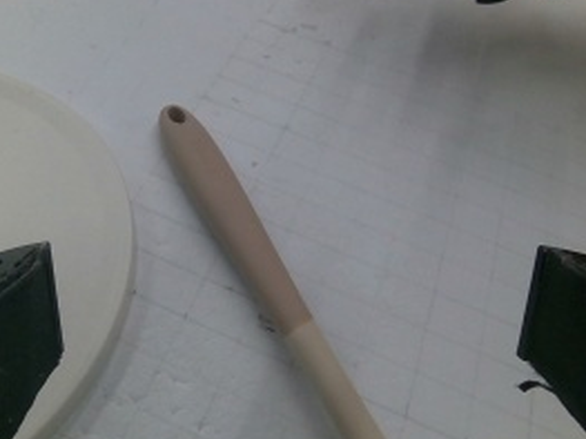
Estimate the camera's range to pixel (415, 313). roughly 0.217 meters
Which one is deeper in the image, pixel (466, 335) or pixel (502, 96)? pixel (502, 96)
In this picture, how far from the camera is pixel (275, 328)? roughly 0.199 meters
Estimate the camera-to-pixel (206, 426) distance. roughly 0.172 meters
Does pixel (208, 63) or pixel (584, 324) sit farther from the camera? pixel (208, 63)
